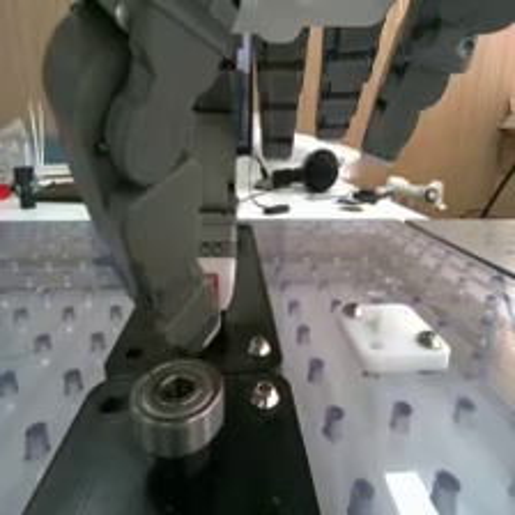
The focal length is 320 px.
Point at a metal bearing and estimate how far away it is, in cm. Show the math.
Pixel: (178, 405)
Endpoints: (132, 408), (224, 408)
Size in pixels = 224 - 132 = 92 px
Actual size: about 2.3 cm
Depth = focal length * actual size / size in pixels = 320 * 2.3 / 92 = 8.0 cm
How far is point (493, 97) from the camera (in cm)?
264.7
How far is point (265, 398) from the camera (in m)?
0.104
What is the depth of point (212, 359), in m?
0.125
